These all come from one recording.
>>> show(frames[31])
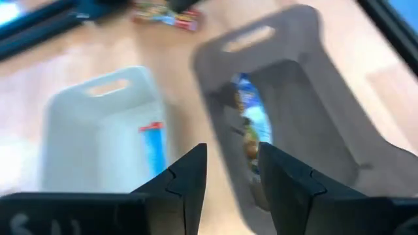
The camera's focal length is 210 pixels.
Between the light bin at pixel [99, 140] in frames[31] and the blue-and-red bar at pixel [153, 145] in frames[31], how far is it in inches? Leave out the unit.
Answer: 4.1
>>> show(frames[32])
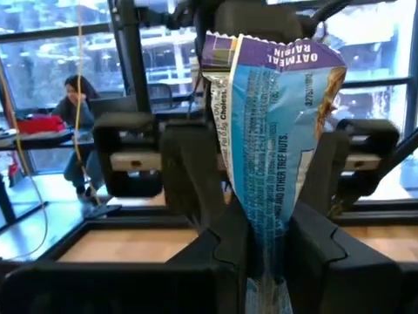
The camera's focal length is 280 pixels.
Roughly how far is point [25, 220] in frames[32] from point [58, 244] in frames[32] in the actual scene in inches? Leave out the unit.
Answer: 105.8
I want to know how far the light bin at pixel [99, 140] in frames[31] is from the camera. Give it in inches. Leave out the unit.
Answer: 12.2
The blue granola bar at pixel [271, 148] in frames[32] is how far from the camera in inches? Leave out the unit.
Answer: 2.9
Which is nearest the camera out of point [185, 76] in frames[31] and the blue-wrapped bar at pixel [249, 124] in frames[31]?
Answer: blue-wrapped bar at pixel [249, 124] in frames[31]
